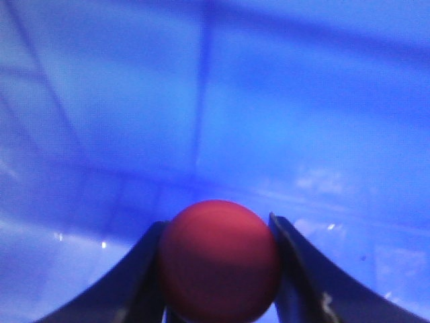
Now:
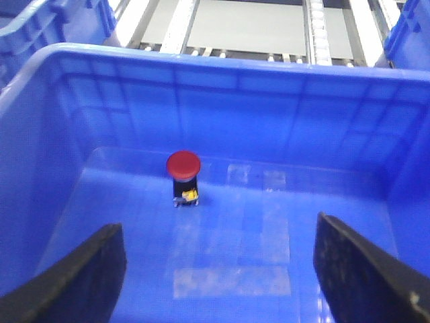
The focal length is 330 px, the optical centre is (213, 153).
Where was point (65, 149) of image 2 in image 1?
out of view
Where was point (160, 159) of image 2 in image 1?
[134, 191]
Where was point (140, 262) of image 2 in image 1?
out of view
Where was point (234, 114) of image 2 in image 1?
[366, 125]
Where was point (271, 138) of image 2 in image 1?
[425, 187]
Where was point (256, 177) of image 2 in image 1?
[352, 258]
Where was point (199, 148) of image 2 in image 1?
[229, 178]
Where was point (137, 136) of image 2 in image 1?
[77, 136]
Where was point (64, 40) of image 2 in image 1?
out of view
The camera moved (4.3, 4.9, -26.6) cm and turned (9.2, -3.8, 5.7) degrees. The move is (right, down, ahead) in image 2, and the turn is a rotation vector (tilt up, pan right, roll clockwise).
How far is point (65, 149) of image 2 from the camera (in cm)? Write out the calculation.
In image 1: out of view, so can't triangulate
Estimated depth ≈ 40.2 cm
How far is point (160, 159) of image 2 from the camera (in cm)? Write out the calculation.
In image 1: (134, 191)
Lens distortion: small
Without the rotation = (134, 191) rotated by (-9.2, 3.8, -5.7) degrees = (161, 252)
Disparity in y = 252 − 159 = 93 px
Pixels from centre = 252 − 153 = 99 px
Depth = (focal length × move down − pixels from centre × move ahead) / disparity = (330 × 4.9 − 99 × (-26.6)) / 93 = (1617 − (-2633.4)) / 93 = 4250.4 / 93 = 45.7 cm
